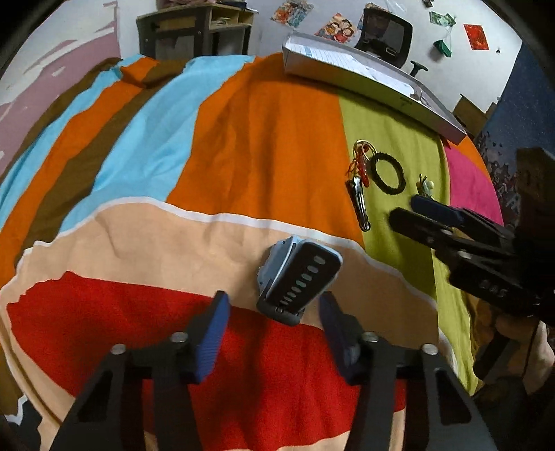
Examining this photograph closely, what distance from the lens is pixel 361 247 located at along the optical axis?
0.182 m

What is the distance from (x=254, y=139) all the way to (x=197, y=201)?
9.0 centimetres

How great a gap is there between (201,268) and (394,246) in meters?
0.181

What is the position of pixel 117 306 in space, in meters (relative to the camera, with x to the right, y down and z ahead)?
(-0.127, 0.053, 0.132)

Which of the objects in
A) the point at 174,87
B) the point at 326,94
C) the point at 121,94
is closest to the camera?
the point at 326,94

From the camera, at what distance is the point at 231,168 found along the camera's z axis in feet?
0.673

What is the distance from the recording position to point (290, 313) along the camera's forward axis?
0.104m

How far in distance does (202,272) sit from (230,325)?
0.146 feet

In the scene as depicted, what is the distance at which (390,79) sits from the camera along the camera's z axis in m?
0.315

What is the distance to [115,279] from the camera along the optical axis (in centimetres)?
14.4

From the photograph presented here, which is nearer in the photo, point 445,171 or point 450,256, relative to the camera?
point 450,256

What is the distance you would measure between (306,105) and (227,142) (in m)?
0.107

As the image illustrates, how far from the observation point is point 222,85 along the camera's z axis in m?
0.255

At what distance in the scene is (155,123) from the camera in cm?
26.4

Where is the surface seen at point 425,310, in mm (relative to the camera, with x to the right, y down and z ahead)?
(151, 69, 165)

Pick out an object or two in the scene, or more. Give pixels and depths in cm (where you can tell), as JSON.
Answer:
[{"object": "desk", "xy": [194, 31]}, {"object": "office chair", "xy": [385, 31]}, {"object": "light blue watch", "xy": [298, 277], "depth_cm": 8.6}, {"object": "striped bedspread", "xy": [263, 146], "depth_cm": 20.7}]

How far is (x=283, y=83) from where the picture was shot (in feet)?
0.755

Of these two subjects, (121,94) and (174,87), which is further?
(121,94)
